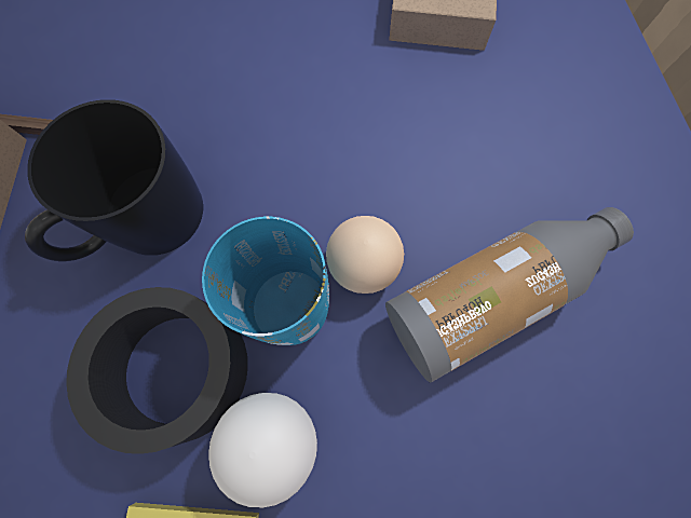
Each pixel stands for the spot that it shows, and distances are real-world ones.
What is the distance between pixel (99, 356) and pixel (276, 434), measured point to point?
5.3 inches
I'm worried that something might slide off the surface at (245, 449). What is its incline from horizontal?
9 degrees
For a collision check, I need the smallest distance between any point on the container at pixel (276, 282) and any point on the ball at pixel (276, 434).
1.2 inches
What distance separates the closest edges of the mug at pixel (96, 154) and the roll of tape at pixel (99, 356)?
1.4 inches
